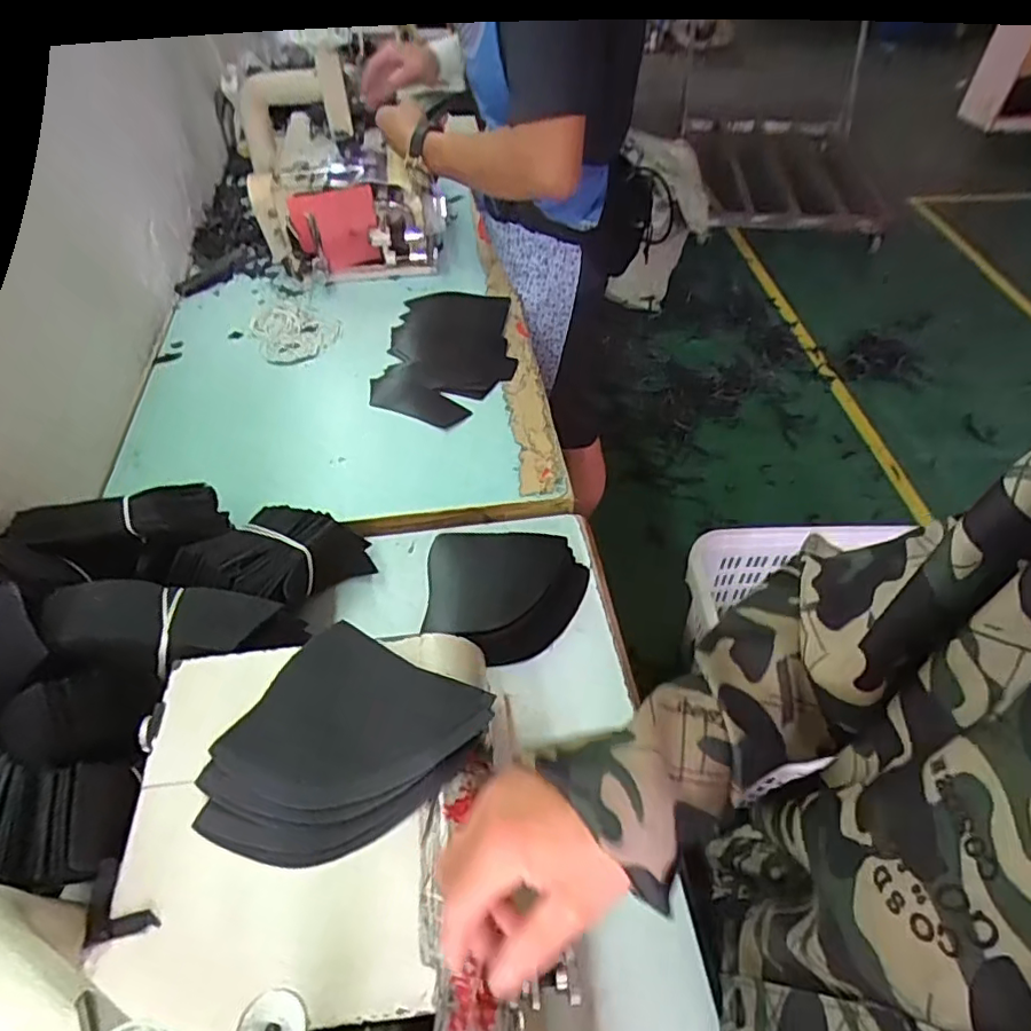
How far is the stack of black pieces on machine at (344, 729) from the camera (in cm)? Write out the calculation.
Edges: (420, 667), (246, 858)
True size ~ 16.3 cm
Size in pixels = sqrt((420 - 246)**2 + (858 - 667)**2) = 258 px
Focal length ~ 640 px
Distance = focal length * true size / size in pixels = 640 * 16.3 / 258 = 40.4 cm
